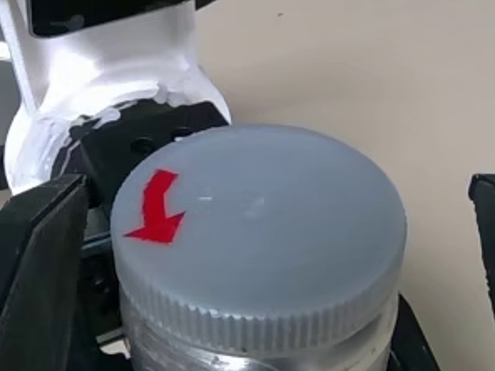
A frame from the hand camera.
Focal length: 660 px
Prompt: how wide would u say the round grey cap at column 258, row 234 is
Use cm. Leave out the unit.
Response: 4.7

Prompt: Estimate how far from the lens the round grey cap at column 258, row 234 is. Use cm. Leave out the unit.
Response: 10.3

